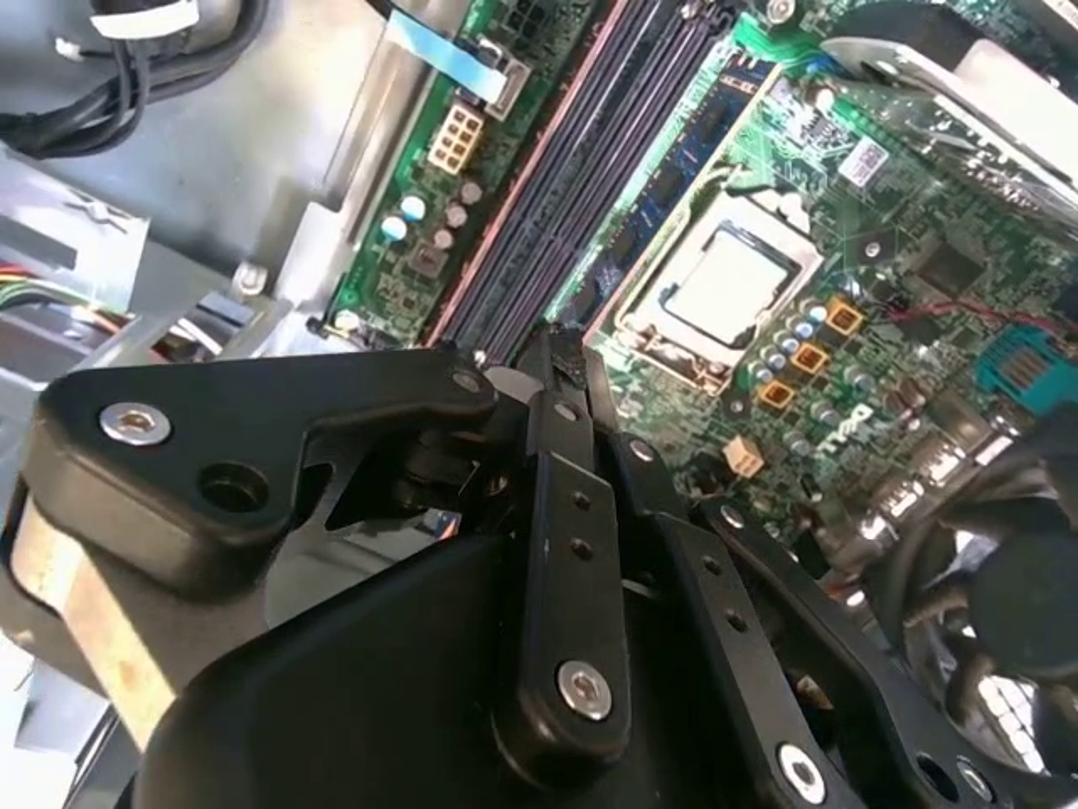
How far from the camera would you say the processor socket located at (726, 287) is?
It's roughly 23.6 centimetres from the lens.

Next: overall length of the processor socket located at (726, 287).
Roughly 7.5 centimetres at its longest.

